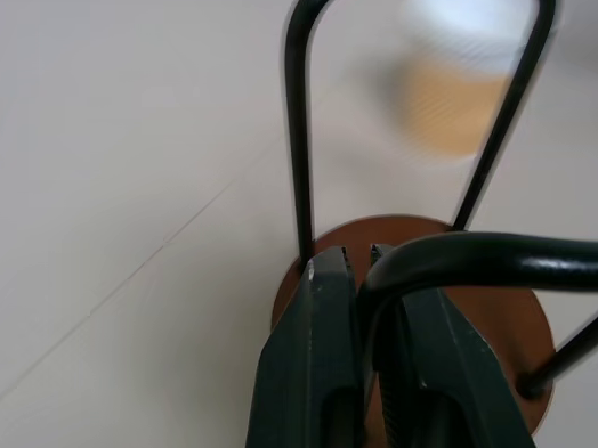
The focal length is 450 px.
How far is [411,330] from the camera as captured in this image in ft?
0.21

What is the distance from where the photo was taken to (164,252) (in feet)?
0.79

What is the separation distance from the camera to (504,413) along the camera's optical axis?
2.27 inches

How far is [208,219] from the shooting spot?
253 millimetres

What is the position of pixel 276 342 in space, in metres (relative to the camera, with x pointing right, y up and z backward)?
(-0.003, -0.018, -0.068)

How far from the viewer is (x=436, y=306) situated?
0.231ft

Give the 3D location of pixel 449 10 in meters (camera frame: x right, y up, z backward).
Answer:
(0.085, 0.122, -0.253)

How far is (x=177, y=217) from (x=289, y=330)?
199 mm

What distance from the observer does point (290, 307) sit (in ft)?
0.24

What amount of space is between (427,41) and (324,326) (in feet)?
0.75

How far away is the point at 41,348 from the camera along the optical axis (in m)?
0.21

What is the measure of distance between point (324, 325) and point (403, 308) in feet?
0.04

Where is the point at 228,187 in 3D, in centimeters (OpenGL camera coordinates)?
(-4.1, 2.2, -26.8)

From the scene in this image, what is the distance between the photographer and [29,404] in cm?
19.4

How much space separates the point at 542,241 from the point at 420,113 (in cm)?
22.2

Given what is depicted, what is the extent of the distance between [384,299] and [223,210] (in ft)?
0.66

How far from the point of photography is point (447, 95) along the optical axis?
0.25 metres
